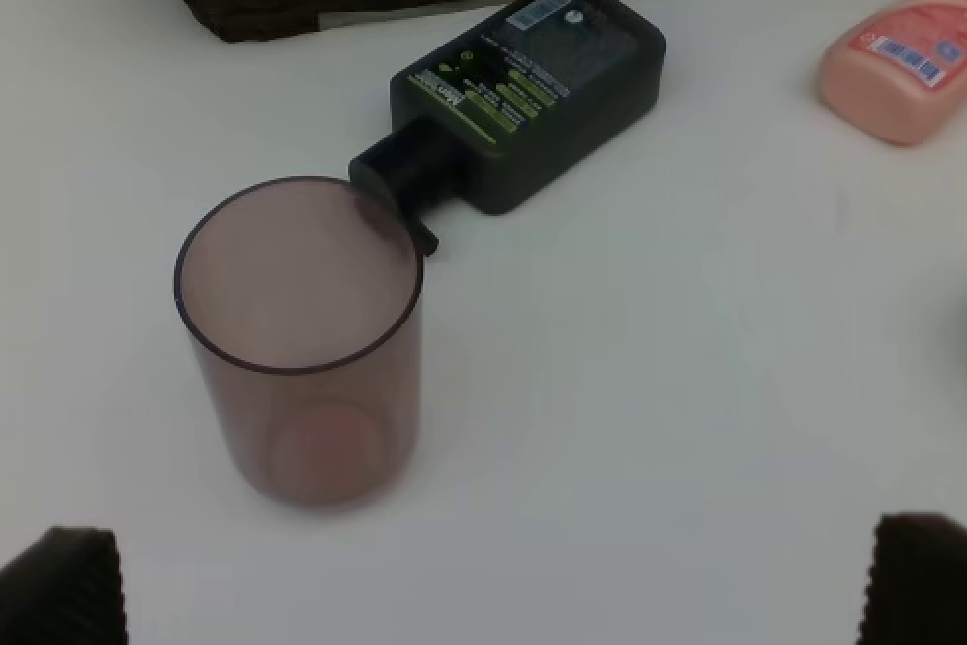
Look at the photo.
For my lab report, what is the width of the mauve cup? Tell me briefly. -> The physical width of the mauve cup comes out to 6.4 cm.
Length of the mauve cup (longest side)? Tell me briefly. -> Measured end to end, the mauve cup is approximately 10.5 cm.
